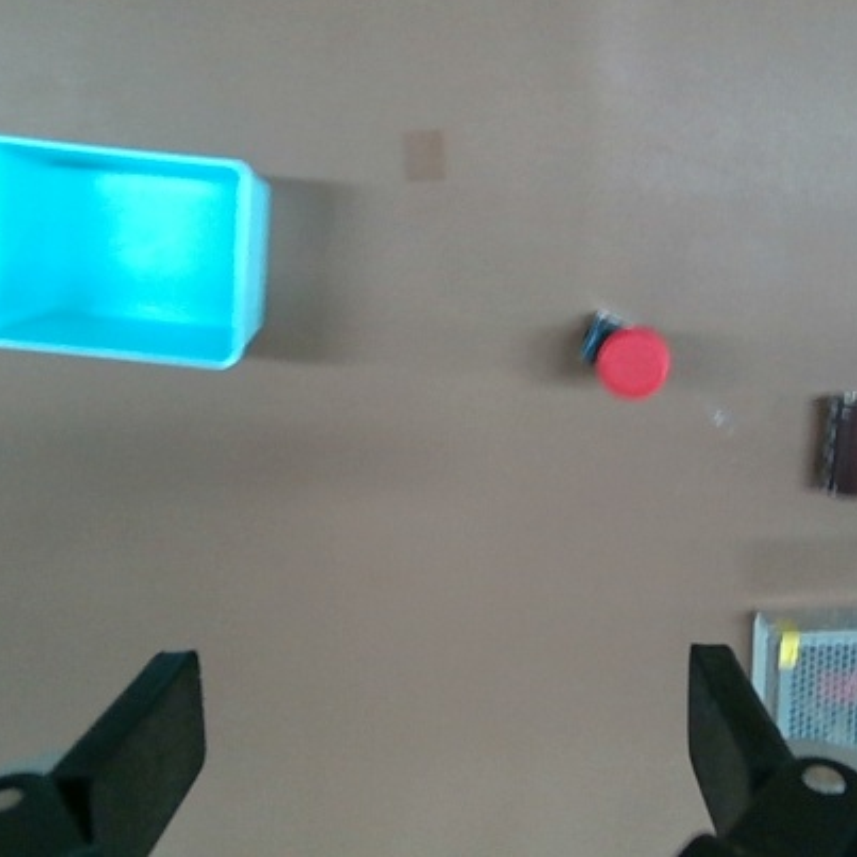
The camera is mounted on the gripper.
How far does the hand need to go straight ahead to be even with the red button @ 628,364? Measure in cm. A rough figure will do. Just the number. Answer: 28
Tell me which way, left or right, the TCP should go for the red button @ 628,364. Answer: right
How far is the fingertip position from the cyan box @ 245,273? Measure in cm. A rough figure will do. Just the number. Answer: 33
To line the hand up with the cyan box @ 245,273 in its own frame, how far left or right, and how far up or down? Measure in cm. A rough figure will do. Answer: left 13; up 8
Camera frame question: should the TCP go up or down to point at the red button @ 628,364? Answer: up
